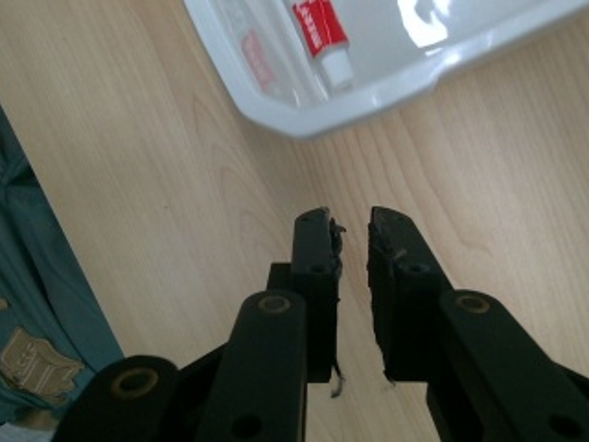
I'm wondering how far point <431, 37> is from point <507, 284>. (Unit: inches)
5.8in
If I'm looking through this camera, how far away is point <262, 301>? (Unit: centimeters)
7.5cm
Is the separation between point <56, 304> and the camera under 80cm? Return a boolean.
true
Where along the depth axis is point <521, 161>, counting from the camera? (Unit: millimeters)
217mm
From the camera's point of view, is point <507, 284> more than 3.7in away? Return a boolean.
true
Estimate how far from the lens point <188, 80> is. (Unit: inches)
9.7in
